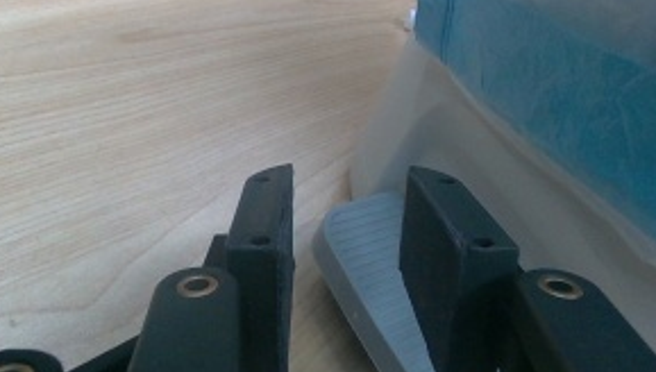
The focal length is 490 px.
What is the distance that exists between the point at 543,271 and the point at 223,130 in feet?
0.494

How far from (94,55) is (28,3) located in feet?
0.139

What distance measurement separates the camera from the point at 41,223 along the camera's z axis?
14.9cm

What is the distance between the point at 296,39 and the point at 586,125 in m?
0.189

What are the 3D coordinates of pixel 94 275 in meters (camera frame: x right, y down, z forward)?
(-0.071, 0.027, 0.145)

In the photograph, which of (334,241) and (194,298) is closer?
(194,298)

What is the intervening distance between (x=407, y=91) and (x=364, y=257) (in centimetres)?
5.3

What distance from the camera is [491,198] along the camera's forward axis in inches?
5.37

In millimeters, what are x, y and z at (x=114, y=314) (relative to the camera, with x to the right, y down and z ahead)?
(-62, 37, 140)

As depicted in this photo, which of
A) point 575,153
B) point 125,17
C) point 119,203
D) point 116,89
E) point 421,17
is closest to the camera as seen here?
point 575,153

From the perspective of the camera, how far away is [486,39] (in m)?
0.112

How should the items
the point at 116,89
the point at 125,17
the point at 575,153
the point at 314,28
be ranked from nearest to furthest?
the point at 575,153, the point at 116,89, the point at 125,17, the point at 314,28

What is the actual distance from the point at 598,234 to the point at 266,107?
5.71 inches

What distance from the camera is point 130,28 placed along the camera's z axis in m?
0.222

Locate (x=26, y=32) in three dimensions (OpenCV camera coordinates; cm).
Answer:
(-12.5, -6.3, 19.8)

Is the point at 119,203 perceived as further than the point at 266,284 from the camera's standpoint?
Yes

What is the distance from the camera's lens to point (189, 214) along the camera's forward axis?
170mm

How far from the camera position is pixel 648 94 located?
3.41 inches

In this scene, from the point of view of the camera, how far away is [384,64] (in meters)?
0.274

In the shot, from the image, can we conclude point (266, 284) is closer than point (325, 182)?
Yes

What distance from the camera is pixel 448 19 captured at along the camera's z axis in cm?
12.1

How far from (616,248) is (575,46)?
0.047 m

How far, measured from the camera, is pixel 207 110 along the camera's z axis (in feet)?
0.675
